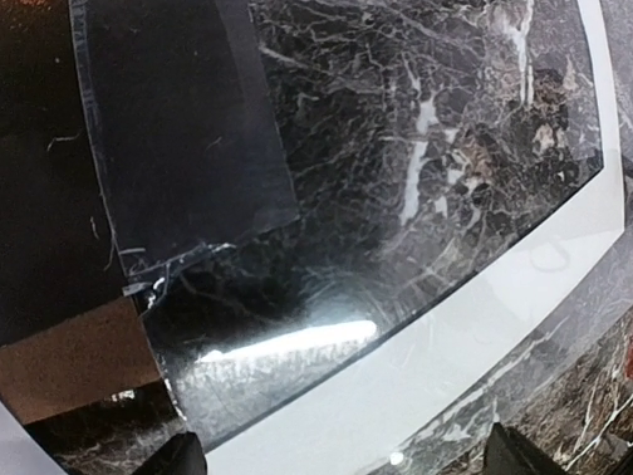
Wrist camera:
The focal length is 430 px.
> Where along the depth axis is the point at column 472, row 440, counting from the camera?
The camera is 17.7 cm from the point at column 472, row 440.
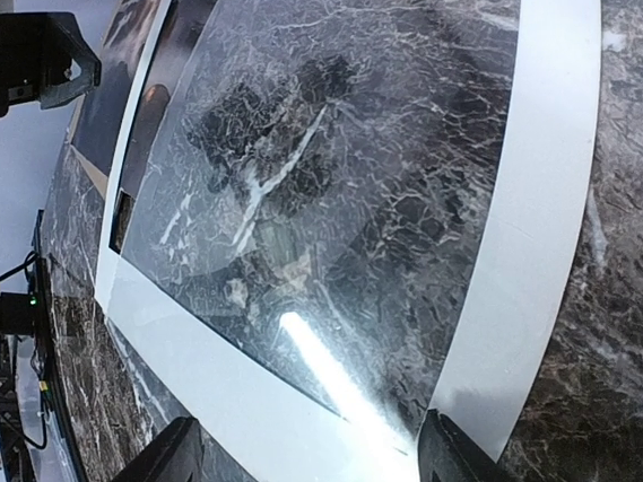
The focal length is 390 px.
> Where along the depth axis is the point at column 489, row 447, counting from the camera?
The camera is 8.7 cm from the point at column 489, row 447.
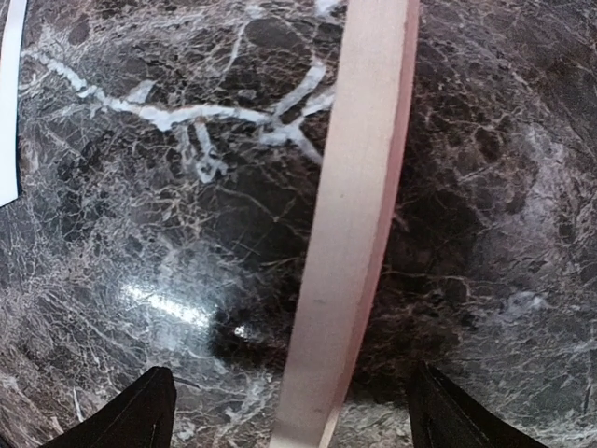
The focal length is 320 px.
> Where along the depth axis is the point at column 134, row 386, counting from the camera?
The camera is 7.6 cm from the point at column 134, row 386.
